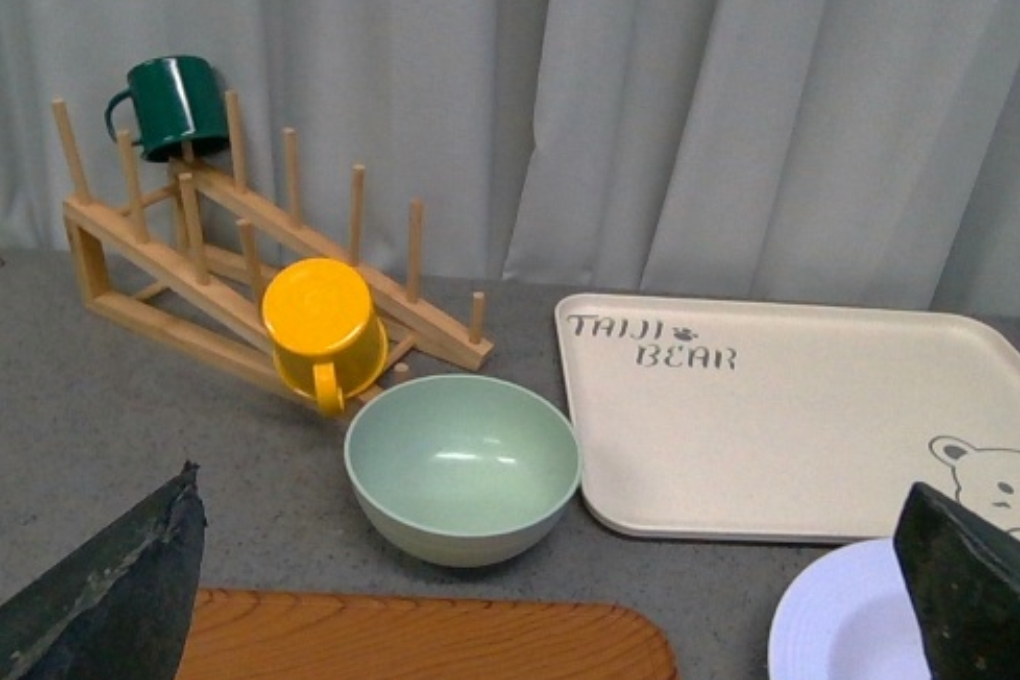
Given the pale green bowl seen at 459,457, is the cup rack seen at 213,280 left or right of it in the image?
left
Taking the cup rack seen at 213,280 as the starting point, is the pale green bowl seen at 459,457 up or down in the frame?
down
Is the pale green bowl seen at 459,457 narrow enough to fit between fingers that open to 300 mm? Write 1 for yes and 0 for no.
1
